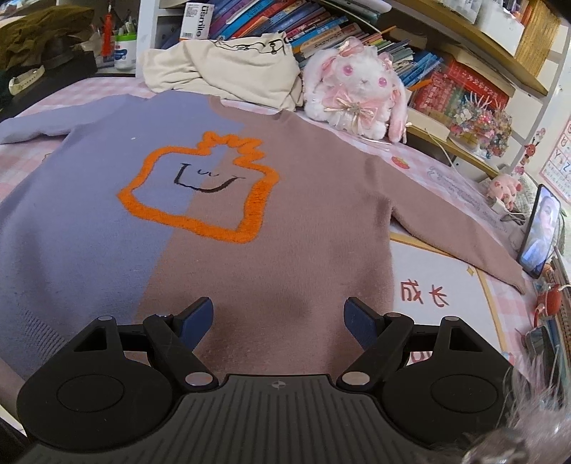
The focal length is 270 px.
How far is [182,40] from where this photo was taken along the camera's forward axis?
40.9 centimetres

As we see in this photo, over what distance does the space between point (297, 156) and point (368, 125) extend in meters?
0.202

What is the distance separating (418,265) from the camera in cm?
25.0

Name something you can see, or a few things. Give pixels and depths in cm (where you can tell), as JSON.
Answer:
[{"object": "sweater", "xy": [249, 213], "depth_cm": 23.0}, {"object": "cream garment", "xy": [228, 67], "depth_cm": 43.1}, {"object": "phone", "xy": [538, 232]}, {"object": "plush rabbit", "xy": [357, 85], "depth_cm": 38.2}]

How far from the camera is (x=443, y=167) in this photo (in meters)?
0.484

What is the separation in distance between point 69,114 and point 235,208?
0.362 metres

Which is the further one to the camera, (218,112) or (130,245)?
(218,112)

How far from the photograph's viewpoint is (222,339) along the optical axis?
0.152 metres

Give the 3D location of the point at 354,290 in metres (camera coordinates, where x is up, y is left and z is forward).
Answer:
(-0.041, -0.061, 0.202)

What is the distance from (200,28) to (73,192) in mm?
457

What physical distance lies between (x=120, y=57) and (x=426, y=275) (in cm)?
78.8

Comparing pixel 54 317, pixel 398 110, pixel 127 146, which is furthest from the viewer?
pixel 398 110

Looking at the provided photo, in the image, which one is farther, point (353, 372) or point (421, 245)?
point (421, 245)

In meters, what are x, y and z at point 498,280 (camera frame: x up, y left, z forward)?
(-0.059, -0.309, 0.273)

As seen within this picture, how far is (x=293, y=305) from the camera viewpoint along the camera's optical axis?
0.592 ft

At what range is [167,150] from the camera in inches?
10.69

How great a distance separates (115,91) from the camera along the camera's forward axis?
0.399m

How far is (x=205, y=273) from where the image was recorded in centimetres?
18.1
